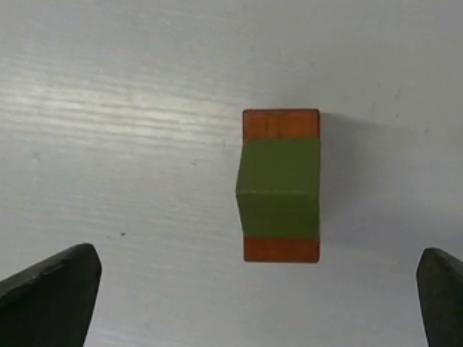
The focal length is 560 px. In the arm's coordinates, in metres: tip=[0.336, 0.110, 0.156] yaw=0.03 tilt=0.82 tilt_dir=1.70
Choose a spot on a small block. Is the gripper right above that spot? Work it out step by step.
Small block: pixel (295, 250)
Where the gripper would land: (280, 230)
Gap right in the image ≈ 0.005 m
Gap up in the image ≈ -0.009 m
Image right, in the arm's axes = (cos(yaw), sin(yaw)) = (cos(0.03), sin(0.03)) = (1.000, 0.030)
Image up, in the arm's axes = (-sin(yaw), cos(yaw)) = (-0.030, 1.000)
Move = gap right × image right + gap up × image up = 0.005 × (1.000, 0.030) + (-0.009) × (-0.030, 1.000) = (0.005, -0.009) m
Goal = tip + move = (0.336, 0.110) + (0.005, -0.009) = (0.341, 0.101) m
Length of the move = √(0.005² + (-0.009)²) = 0.010 m
Lined up (within 0.02 m)? 0.010 < 0.02, so yes
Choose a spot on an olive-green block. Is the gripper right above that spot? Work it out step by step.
Olive-green block: pixel (279, 184)
Where the gripper would land: (280, 230)
Gap right in the image ≈ 0.001 m
Gap up in the image ≈ 0.017 m
Image right, in the arm's axes = (cos(yaw), sin(yaw)) = (cos(0.03), sin(0.03)) = (1.000, 0.030)
Image up, in the arm's axes = (-sin(yaw), cos(yaw)) = (-0.030, 1.000)
Move = gap right × image right + gap up × image up = 0.001 × (1.000, 0.030) + 0.017 × (-0.030, 1.000) = (0.000, 0.017) m
Goal = tip + move = (0.336, 0.110) + (0.000, 0.017) = (0.336, 0.127) m
Length of the move = √(0.000² + 0.017²) = 0.017 m
Lined up (within 0.02 m)? 0.017 < 0.02, so yes
